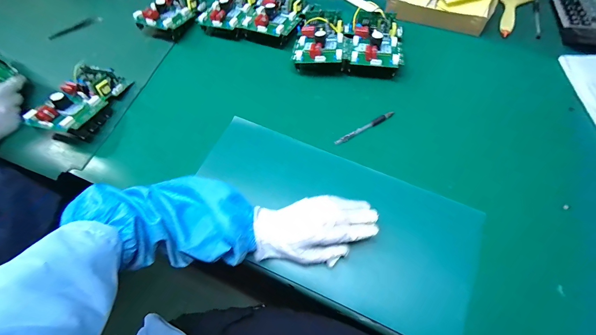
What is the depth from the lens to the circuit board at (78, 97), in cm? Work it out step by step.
Edge pixels: (113, 69), (56, 139)
Actual size parallel to the image plane ~ 18.0 cm
Size in pixels = sqrt((113 - 56)**2 + (139 - 69)**2) = 90 px
Focal length ~ 270 px
Depth = focal length * actual size / size in pixels = 270 * 18.0 / 90 = 54.0 cm
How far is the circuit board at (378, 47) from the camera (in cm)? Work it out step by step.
Edge pixels: (380, 9), (381, 74)
Actual size parallel to the image plane ~ 13.7 cm
Size in pixels = sqrt((381 - 380)**2 + (74 - 9)**2) = 65 px
Depth = focal length * actual size / size in pixels = 270 * 13.7 / 65 = 56.9 cm
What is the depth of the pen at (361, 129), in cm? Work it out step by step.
Edge pixels: (335, 144), (394, 112)
Actual size parallel to the image plane ~ 12.4 cm
Size in pixels = sqrt((394 - 335)**2 + (144 - 112)**2) = 67 px
Depth = focal length * actual size / size in pixels = 270 * 12.4 / 67 = 50.0 cm
